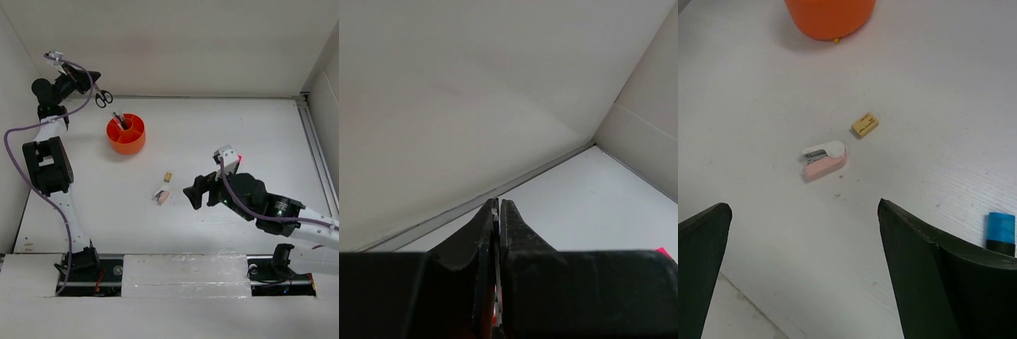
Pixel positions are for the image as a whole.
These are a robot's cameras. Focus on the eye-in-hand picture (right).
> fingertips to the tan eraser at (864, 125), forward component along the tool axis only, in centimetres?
22.0 centimeters
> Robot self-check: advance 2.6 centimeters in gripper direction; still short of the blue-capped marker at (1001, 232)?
yes
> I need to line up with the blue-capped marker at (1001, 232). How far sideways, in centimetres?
right by 21.1 centimeters
